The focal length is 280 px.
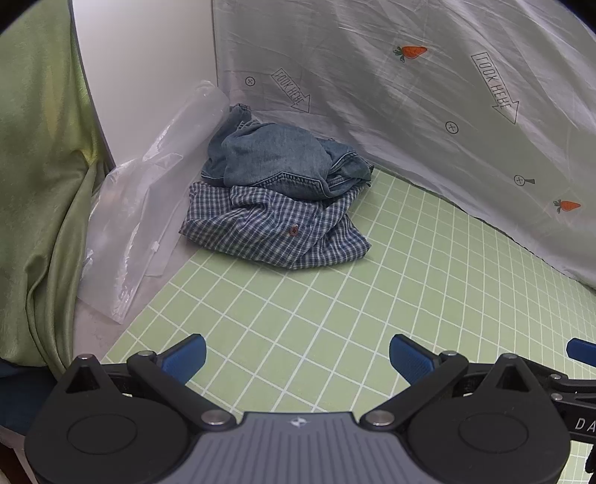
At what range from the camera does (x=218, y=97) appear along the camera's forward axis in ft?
1.655

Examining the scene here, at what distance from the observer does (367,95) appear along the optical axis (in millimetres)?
447

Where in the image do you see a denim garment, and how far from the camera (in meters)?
(272, 160), 0.418 meters

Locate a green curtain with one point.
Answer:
[37, 186]

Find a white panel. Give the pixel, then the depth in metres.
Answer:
[149,67], 0.364 metres

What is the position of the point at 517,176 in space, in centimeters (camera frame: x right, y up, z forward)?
(42.0, 17.6, 39.2)

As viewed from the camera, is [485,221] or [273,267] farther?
[485,221]

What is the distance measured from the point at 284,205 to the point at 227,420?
34.4 cm

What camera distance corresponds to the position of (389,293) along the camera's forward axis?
1.194 ft

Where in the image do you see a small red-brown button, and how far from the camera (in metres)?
(293, 231), 0.361 metres

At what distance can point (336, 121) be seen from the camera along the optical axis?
515mm

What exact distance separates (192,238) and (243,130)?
212mm

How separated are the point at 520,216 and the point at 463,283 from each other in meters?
0.243

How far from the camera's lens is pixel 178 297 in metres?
0.329

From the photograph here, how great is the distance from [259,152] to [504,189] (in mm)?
468

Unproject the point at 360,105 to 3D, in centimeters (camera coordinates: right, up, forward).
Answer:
(12.1, 31.4, 46.8)

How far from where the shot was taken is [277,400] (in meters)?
0.264

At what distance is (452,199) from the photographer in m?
0.505

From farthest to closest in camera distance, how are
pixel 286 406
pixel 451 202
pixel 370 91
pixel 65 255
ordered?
pixel 451 202, pixel 370 91, pixel 65 255, pixel 286 406

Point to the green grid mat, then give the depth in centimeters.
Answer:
[335, 317], 33.4 centimeters

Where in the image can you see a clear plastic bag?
(134,223)

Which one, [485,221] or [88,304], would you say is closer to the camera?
[88,304]

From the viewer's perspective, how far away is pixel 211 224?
1.173 feet
